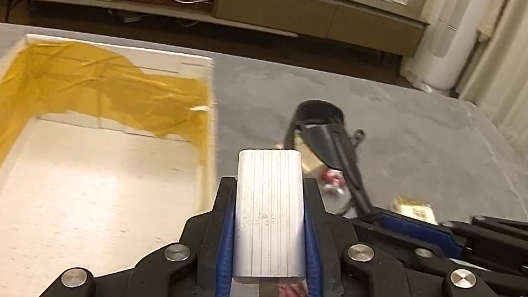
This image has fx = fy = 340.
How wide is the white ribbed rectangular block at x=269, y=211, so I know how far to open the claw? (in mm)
20 mm
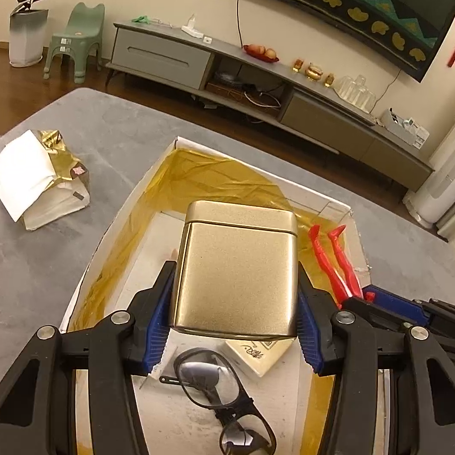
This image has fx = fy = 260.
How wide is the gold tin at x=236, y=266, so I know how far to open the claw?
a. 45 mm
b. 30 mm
a. 45 mm
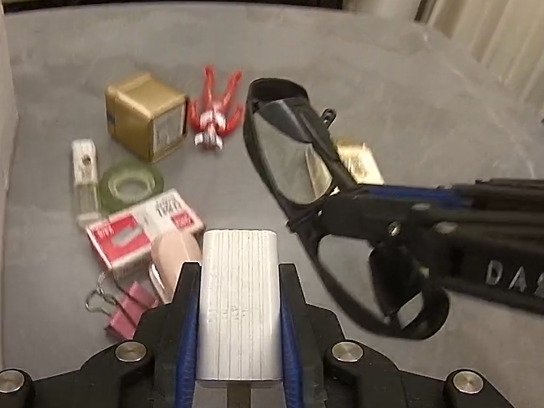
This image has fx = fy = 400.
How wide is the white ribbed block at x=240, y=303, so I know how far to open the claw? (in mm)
20 mm
